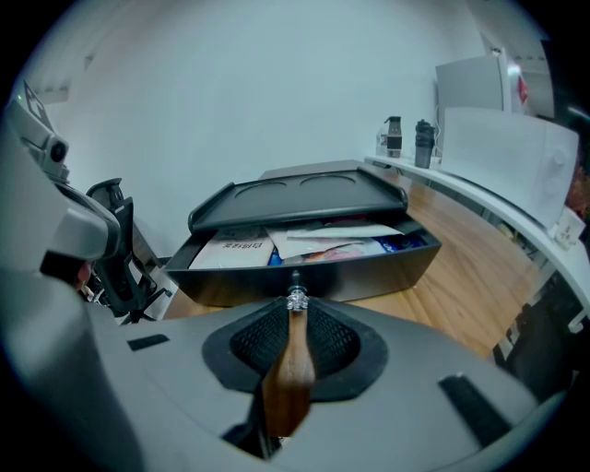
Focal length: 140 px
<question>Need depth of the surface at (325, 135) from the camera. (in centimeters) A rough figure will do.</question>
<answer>about 75 cm</answer>
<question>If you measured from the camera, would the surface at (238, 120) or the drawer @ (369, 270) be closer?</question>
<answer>the drawer @ (369, 270)</answer>
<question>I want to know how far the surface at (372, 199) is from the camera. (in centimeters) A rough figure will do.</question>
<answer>about 14 cm</answer>
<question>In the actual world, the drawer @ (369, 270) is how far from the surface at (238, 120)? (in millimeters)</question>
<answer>about 992 mm</answer>
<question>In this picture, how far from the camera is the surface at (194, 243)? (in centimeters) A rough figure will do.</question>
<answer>about 14 cm</answer>
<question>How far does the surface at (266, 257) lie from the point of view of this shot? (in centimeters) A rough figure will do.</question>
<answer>about 13 cm</answer>
